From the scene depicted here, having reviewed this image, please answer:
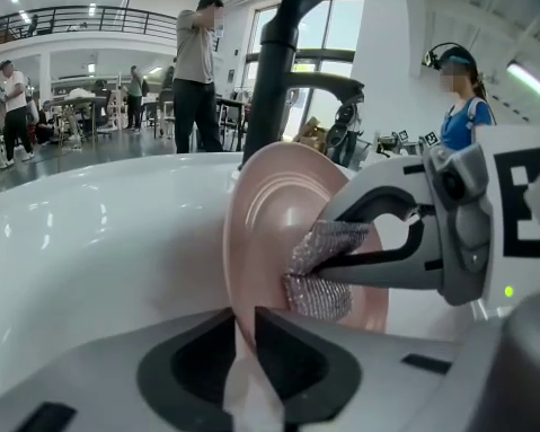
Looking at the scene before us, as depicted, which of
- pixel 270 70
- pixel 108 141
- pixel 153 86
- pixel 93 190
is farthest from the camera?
pixel 153 86

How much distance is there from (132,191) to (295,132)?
481.3 cm

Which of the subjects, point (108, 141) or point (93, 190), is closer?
point (93, 190)

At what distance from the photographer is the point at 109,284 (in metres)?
0.064

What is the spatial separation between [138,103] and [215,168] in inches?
205.08

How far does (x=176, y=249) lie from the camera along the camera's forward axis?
10.0 cm

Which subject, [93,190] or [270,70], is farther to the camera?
[270,70]

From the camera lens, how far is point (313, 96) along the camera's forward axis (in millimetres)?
3751

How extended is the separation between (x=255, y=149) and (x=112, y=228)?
163 mm

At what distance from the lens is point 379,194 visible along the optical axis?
0.373 ft

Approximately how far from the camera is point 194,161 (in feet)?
0.597

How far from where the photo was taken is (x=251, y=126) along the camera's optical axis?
18.2 cm

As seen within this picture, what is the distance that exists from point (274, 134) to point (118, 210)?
0.173 meters

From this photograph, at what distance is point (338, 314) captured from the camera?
0.519 ft

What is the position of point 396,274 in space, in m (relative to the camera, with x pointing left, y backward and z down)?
(-0.089, -0.103, 0.039)

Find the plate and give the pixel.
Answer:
[271,201]

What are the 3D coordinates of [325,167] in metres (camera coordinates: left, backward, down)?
(-0.061, -0.183, -0.053)

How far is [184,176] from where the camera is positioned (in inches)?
6.10
